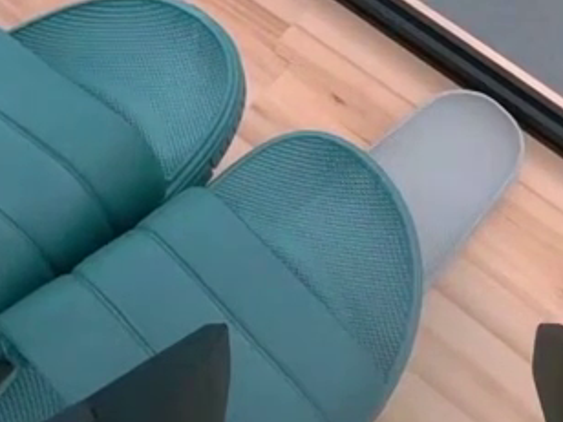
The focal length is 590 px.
From the camera, how far is point (545, 108)?
The depth is 40.4 centimetres.
How far away does point (150, 318) sit from the point where this was shot?
The camera is 16.9 centimetres from point (150, 318).
Is point (446, 154) less than 29 centimetres away from where the picture was taken? (yes/no)
no
the depth at point (439, 379)?
It's roughly 35.5 centimetres from the lens.
Point (275, 380) closer than point (507, 315)? (yes/no)
yes
